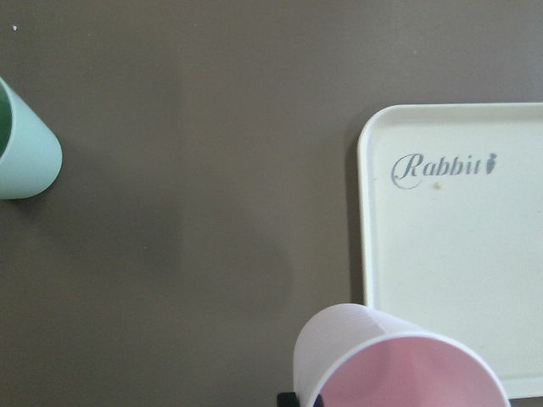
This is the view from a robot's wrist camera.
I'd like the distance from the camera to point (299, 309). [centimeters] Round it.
29 cm
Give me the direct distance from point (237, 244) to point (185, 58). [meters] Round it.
0.15 m
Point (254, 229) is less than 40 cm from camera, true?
yes
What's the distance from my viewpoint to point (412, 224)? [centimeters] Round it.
31 cm
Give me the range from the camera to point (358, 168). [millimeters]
307 mm
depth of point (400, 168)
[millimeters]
310 mm
